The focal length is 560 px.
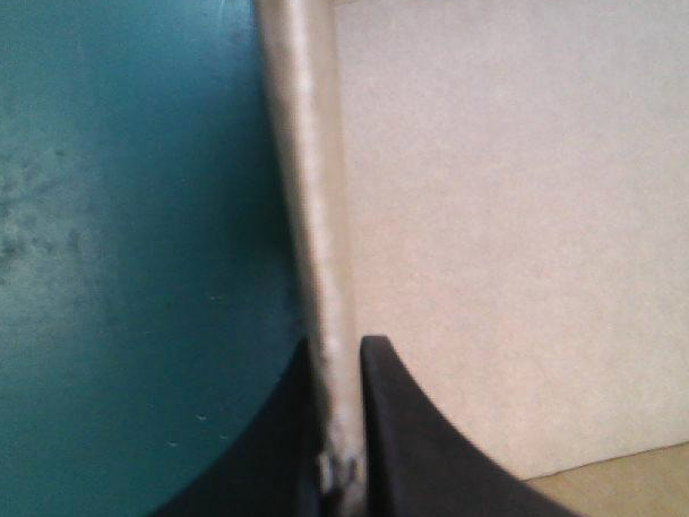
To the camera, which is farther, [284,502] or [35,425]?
[35,425]

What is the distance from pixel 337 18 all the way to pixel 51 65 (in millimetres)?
80

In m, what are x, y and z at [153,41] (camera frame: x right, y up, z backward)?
(-0.053, 0.061, -0.154)

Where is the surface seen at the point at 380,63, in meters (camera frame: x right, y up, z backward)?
(0.011, 0.058, -0.164)

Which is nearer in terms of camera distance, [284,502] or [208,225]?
[284,502]

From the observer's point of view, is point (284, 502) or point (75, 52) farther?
point (75, 52)

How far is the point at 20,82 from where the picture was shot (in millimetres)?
151

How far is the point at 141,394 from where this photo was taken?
0.187 m

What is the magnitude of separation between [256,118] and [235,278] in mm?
51

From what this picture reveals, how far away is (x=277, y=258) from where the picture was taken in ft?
0.587

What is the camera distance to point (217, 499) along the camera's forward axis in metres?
0.065

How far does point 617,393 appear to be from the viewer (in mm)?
213

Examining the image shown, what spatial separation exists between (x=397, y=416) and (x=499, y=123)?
11.9cm

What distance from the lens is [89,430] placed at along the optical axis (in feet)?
0.617

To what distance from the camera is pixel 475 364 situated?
0.197 m

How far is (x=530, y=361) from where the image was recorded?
20.2 cm

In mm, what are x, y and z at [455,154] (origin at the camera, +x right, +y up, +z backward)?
(35, 33, -176)

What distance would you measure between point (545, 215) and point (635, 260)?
4.0 centimetres

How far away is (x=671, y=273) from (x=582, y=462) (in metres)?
0.077

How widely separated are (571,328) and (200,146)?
141 millimetres

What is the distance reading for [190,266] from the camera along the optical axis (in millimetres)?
176
